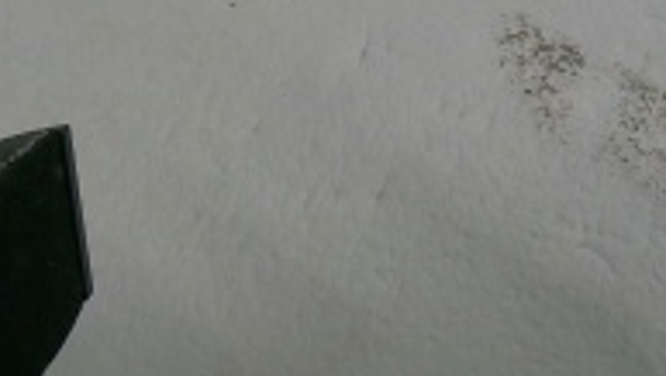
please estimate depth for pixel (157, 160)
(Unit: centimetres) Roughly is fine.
15 centimetres.
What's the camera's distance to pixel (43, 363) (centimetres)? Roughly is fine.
8 centimetres.
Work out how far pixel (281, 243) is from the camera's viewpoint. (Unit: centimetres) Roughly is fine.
14 centimetres.
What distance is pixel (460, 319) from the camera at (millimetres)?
131 millimetres.
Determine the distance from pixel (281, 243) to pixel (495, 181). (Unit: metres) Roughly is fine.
0.04 metres.
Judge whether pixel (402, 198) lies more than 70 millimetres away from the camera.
Yes.
